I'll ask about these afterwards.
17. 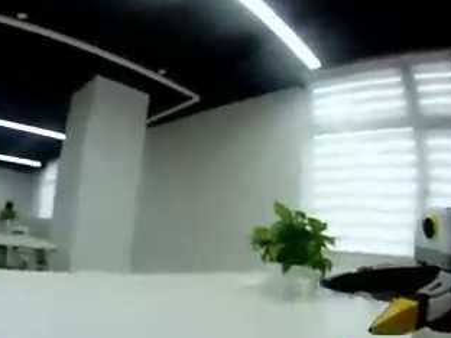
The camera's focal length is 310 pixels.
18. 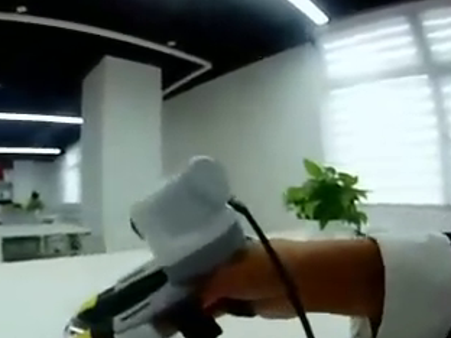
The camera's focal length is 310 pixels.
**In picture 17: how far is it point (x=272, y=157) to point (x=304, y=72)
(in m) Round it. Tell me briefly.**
The 3D distance between point (x=272, y=157) and point (x=304, y=72) comes to 1.0 m.

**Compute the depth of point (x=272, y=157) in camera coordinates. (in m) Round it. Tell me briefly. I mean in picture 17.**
Point (x=272, y=157) has a depth from the camera of 3.1 m.

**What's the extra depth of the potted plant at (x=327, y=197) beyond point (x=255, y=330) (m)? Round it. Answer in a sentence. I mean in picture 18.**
The depth gap between point (x=255, y=330) and the farther potted plant at (x=327, y=197) is 0.7 m.

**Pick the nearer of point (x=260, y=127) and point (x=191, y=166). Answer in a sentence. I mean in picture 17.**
Between point (x=191, y=166) and point (x=260, y=127), the nearer to the camera turns out to be point (x=260, y=127).

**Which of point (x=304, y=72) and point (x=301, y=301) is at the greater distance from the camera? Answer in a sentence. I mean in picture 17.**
Comparing point (x=304, y=72) with point (x=301, y=301), the object at greater depth is point (x=304, y=72).

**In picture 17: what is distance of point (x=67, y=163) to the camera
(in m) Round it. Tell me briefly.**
The depth of point (x=67, y=163) is 3.0 m.

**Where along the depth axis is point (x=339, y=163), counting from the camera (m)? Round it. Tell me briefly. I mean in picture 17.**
The z-distance from the camera to point (x=339, y=163) is 2.6 m.

